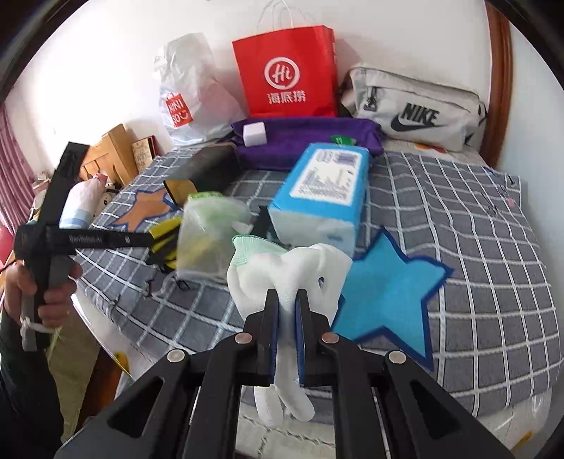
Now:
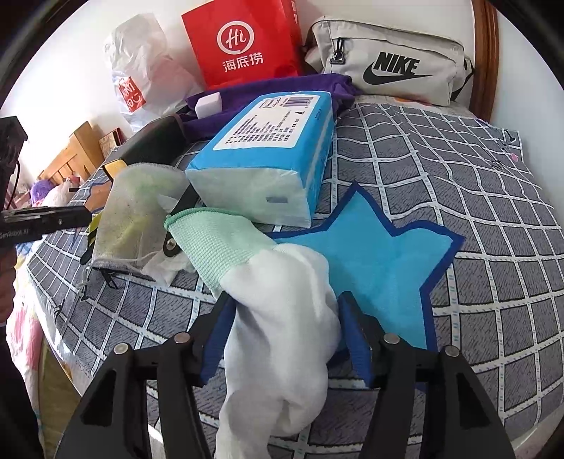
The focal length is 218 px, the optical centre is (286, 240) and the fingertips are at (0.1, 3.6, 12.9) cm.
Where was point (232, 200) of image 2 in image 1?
[303, 236]
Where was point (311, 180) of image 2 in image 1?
[357, 226]
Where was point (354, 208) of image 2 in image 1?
[381, 247]
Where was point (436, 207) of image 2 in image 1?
[437, 247]
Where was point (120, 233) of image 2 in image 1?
[200, 249]
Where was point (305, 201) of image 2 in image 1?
[353, 240]
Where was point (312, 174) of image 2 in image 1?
[357, 221]
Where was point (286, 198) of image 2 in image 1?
[341, 238]
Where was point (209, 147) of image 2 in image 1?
[286, 192]
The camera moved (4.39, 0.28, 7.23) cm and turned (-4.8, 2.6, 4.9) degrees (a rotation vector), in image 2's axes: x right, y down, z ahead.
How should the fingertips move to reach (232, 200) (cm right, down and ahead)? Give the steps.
Same point in image 1: (303, 236)
Lens distortion: small
Without the rotation = (303, 236) rotated by (4.8, -2.6, -4.9) degrees = (292, 217)
Disparity in x = 292 - 232 = 60 px
Pixels from centre = 292 - 286 = 6 px
Depth = (focal length * move right - pixels from centre * move ahead) / disparity = (218 * 4.39 - 6 * 7.23) / 60 = (957.02 - 43.38) / 60 = 913.64 / 60 = 15.2 cm
Right of the camera ~ -3.9 cm
Down from the camera ~ -2.9 cm
From the fingertips = (right, down, depth) - fingertips = (-3.9, -2.9, 15.2) - (0.1, 3.6, 12.9) = (-4.0, -6.5, 2.3) cm
Between the fingers? no
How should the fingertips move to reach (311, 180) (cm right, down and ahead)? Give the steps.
Same point in image 1: (357, 226)
Lens distortion: too large to triangulate
Depth ~ 14.4 cm
Right of the camera = (x - centre x) * depth / focal length = (311 - 286) * 14.4 / 218 = 1.7 cm
Down from the camera = (y - centre y) * depth / focal length = (180 - 240) * 14.4 / 218 = -4.0 cm
From the fingertips = (right, down, depth) - fingertips = (1.7, -4.0, 14.4) - (0.1, 3.6, 12.9) = (1.6, -7.6, 1.5) cm
Between the fingers? no
